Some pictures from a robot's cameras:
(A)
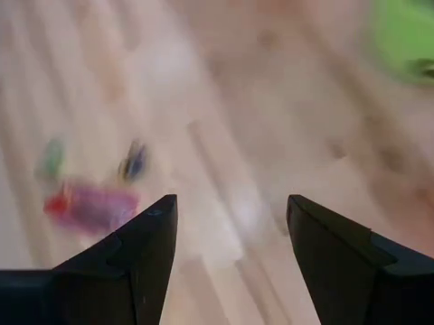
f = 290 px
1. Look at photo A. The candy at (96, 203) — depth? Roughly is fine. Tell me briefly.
Somewhere near 350 millimeters.
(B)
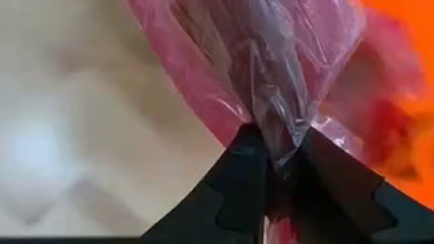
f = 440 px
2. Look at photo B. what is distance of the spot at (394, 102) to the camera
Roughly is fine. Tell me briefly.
Somewhere near 272 millimeters.
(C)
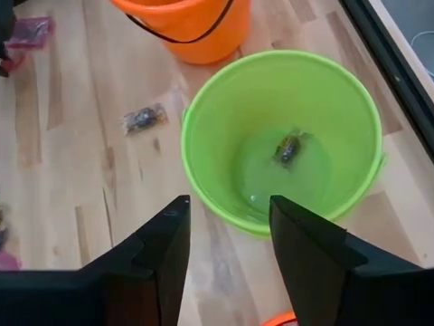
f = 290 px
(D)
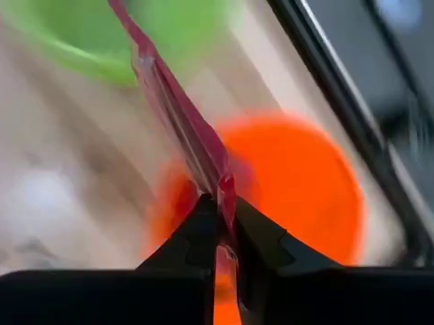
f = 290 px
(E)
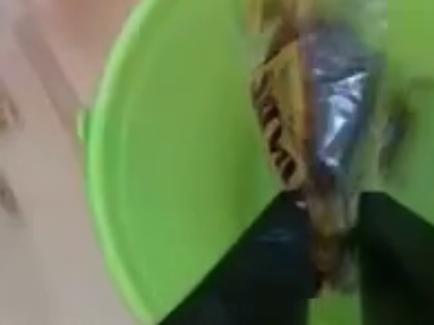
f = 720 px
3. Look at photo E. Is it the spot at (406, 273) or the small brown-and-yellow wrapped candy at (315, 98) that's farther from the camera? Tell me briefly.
The small brown-and-yellow wrapped candy at (315, 98), it's more distant.
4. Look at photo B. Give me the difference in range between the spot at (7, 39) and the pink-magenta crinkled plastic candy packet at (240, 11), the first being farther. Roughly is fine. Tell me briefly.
155 millimeters behind.
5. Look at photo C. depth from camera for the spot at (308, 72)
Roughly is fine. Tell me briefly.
I'd say 245 millimeters.
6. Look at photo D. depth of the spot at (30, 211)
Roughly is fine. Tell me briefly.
245 millimeters or so.
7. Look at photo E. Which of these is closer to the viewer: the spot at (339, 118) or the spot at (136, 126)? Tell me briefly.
Should be the spot at (339, 118).
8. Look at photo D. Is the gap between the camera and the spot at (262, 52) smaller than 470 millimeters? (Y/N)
Y.
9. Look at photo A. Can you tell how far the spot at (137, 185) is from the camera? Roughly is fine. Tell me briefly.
About 341 millimeters from the camera.
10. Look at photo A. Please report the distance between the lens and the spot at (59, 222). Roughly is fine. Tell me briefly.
Around 361 millimeters.
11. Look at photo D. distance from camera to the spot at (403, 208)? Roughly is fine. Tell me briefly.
Close to 369 millimeters.
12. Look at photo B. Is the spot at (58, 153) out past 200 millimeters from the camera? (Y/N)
Y.
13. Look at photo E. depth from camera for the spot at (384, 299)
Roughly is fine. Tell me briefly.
I'd estimate 88 millimeters.
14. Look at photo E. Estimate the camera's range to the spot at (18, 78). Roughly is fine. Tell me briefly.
327 millimeters, roughly.
